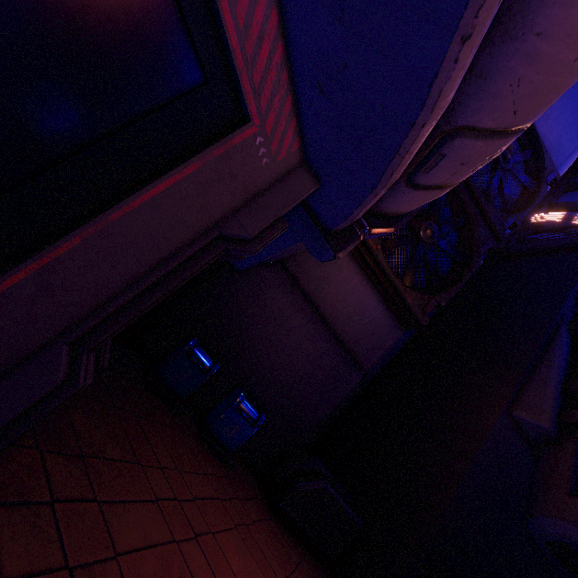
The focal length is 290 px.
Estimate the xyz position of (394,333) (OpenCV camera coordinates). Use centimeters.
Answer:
(332, 139, 924)

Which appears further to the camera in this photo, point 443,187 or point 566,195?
point 566,195

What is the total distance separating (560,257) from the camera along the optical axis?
10738 millimetres

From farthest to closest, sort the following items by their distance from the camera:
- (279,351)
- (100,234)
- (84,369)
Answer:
(279,351) → (84,369) → (100,234)

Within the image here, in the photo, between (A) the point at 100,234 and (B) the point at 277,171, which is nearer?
(A) the point at 100,234

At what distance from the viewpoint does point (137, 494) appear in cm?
290

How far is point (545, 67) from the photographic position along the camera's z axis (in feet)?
4.89

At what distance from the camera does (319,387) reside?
8.33m

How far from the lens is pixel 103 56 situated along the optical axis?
1346mm

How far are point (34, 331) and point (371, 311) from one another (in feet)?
27.3

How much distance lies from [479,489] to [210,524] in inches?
260

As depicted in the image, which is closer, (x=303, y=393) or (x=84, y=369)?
(x=84, y=369)

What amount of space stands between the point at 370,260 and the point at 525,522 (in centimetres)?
775

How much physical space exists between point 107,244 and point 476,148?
244 centimetres

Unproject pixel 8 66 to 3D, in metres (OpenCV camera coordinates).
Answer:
(-1.13, -0.89, 1.18)

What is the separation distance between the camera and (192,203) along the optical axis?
1.90 metres

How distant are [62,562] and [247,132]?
2913 millimetres

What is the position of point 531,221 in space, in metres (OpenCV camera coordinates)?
(17.44, -4.82, 21.18)

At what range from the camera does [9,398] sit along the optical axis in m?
1.70

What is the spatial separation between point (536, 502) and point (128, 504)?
823 centimetres

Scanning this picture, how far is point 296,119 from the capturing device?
2.09 meters

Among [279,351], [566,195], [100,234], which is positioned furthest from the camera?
[566,195]

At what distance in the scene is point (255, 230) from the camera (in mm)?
2207
